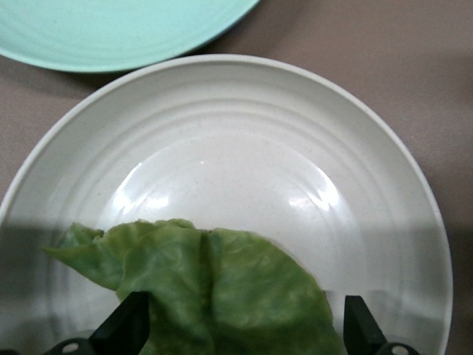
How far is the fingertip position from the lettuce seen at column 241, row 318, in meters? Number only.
0.021

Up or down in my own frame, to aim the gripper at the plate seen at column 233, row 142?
up

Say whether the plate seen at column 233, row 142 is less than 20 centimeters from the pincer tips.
yep

